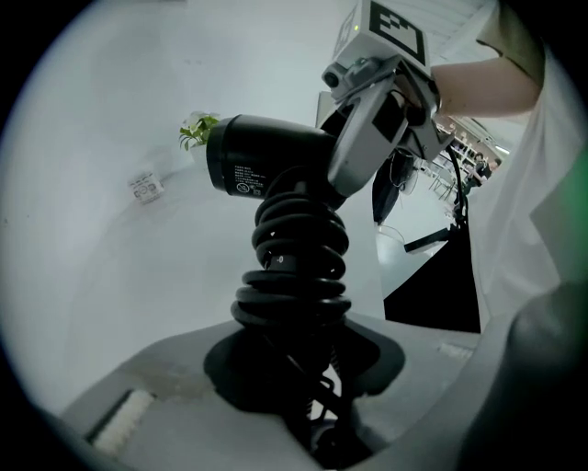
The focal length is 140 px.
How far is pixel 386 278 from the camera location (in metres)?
1.100

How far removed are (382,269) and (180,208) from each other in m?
1.441

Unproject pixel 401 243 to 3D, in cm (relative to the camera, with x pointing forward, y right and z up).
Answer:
(139.4, 121.9, -6.6)

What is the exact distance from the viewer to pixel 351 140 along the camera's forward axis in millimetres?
62

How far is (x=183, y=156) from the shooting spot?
0.352 metres

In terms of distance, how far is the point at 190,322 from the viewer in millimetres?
136

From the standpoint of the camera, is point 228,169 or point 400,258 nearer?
point 228,169

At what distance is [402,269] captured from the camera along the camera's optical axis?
1.165 metres

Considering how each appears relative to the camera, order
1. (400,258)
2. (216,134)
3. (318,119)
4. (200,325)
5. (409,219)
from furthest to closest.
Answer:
(409,219) → (400,258) → (318,119) → (200,325) → (216,134)

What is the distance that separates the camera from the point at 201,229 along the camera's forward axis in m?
0.211

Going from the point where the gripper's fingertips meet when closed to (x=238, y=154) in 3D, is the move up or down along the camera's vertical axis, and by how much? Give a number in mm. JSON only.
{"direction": "up", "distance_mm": 106}

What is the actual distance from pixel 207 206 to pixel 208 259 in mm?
117

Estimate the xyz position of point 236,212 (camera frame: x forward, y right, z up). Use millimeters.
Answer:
(234, -107, 46)

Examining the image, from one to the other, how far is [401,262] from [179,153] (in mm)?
1793

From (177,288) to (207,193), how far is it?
20.3 cm

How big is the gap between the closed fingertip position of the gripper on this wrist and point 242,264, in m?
0.116

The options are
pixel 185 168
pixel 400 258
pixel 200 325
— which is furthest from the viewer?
pixel 400 258

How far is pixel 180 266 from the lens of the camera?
0.173 metres

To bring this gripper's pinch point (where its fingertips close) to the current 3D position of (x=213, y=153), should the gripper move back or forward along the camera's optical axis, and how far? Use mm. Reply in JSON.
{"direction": "back", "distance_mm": 35}

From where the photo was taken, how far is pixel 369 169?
0.070 metres

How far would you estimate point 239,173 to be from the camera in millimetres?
85

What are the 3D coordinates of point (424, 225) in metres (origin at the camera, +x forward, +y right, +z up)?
(1.568, 1.844, 0.170)

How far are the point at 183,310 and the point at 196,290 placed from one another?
3.3 cm

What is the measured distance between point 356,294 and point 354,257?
5.7 centimetres

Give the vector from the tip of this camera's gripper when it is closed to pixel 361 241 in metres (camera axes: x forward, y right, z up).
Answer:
(0.110, 0.101, 0.047)

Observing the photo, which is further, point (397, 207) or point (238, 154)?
point (397, 207)

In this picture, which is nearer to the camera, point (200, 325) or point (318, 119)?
point (200, 325)
